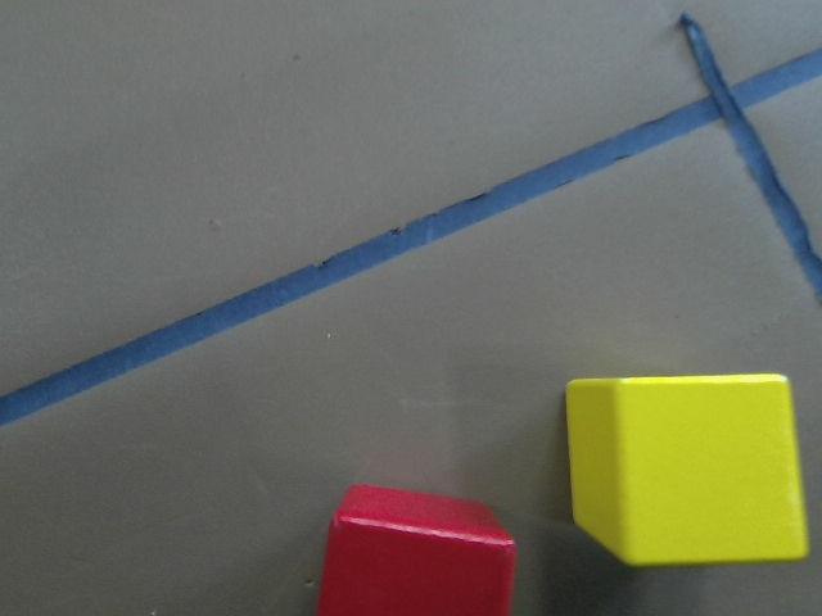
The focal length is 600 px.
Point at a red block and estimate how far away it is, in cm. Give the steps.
Position in the image: (418, 553)
Edges: (325, 549), (514, 549)
Span in pixels = 514 − 325 = 189 px
True span ≈ 4.9 cm
Distance from the camera = focal length × true span ÷ span in pixels = 600 × 4.9 ÷ 189 = 15.6 cm
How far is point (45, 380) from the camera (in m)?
0.210
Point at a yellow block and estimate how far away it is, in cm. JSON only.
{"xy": [687, 469], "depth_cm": 15.8}
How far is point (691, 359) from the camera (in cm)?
21.3
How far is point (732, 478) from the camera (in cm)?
15.7
